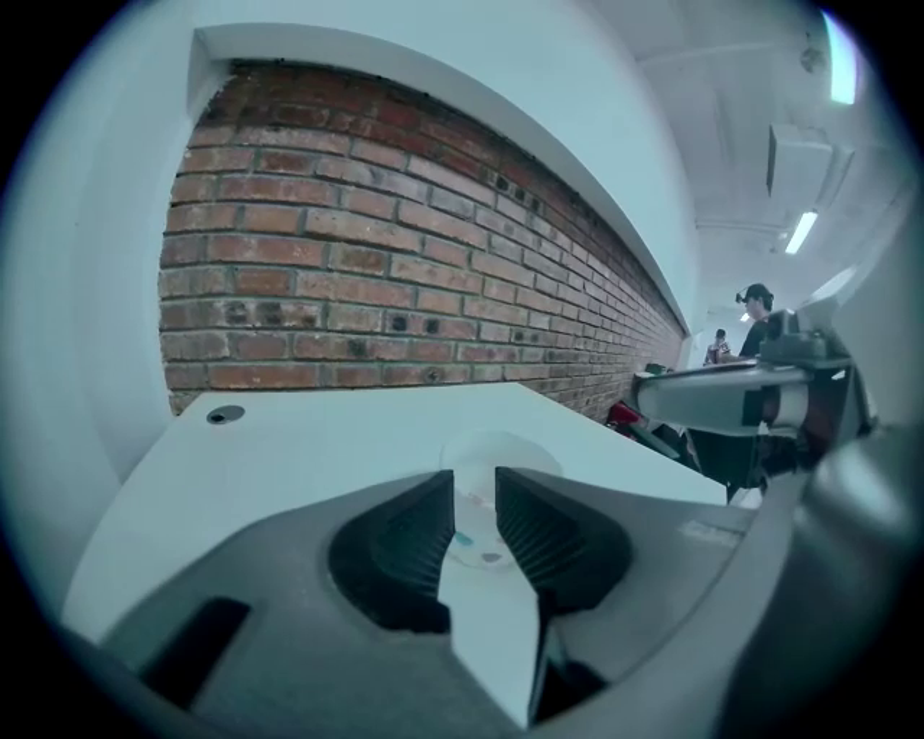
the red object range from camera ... 50.1 in.
